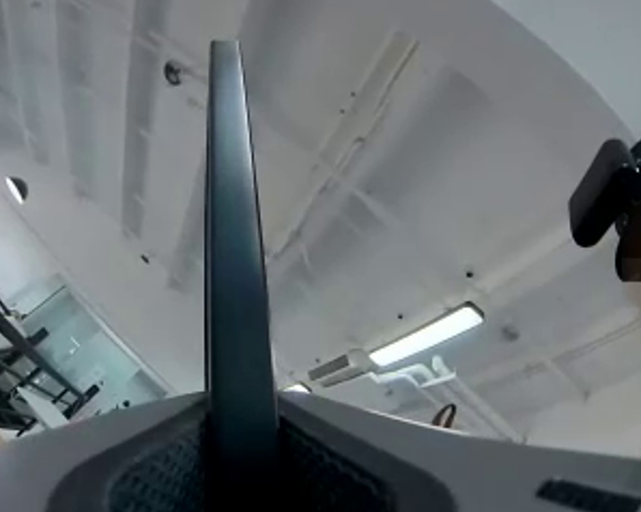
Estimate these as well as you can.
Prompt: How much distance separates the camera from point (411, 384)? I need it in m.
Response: approximately 3.079 m

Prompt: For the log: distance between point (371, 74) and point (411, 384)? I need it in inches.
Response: approximately 105.9 in

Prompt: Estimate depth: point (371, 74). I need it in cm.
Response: approximately 218.4 cm

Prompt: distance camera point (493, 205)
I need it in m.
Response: approximately 2.409 m

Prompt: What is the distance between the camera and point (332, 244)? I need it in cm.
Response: approximately 336.8 cm

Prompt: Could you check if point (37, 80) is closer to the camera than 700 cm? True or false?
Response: true

